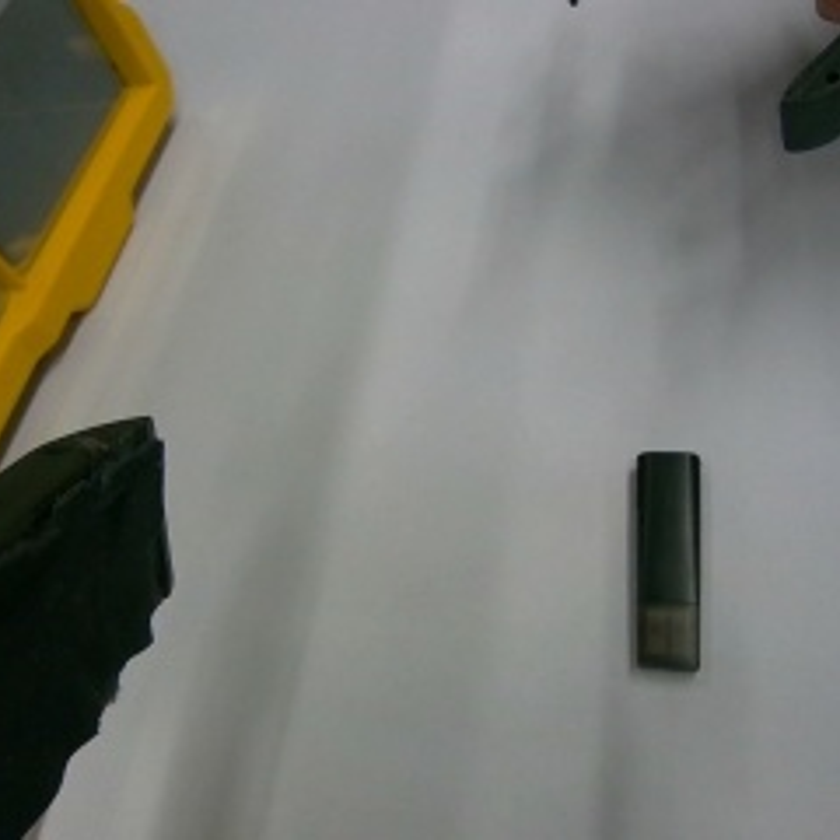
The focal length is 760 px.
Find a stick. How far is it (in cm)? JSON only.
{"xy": [670, 558], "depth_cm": 20.6}
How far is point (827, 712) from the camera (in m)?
0.19
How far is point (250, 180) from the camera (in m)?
0.34
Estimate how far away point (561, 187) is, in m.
0.30
